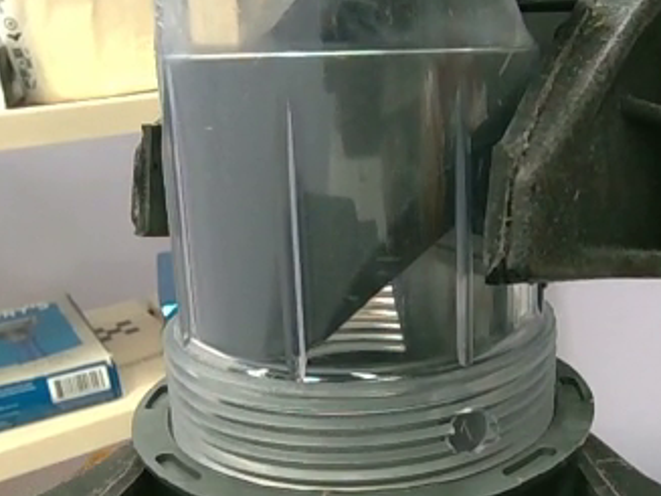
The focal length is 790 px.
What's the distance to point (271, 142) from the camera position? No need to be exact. 0.09 meters
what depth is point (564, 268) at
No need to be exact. 0.09 meters
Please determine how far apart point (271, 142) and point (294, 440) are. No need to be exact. 0.03 meters
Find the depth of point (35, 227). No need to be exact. 0.81 meters
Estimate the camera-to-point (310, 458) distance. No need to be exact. 0.09 meters
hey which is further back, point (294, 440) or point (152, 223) Point (152, 223)
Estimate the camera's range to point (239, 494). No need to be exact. 0.10 meters
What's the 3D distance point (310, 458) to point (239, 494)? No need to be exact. 0.01 meters
